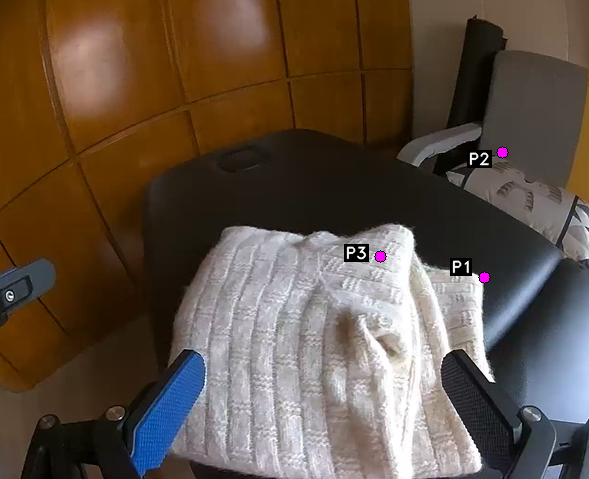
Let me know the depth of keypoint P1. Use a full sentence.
The image puts keypoint P1 at a depth of 29.3 centimeters.

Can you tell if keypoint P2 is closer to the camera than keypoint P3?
No

